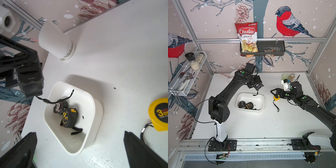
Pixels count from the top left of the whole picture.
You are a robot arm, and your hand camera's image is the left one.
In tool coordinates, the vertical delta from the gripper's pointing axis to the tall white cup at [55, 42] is 5.3cm up.
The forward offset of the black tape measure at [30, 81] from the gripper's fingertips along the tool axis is 6.3cm.
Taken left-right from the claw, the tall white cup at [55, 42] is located 10.9cm left.
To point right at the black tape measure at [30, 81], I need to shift 7.3cm left and 2.8cm up.
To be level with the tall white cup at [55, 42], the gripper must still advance 38.4cm.
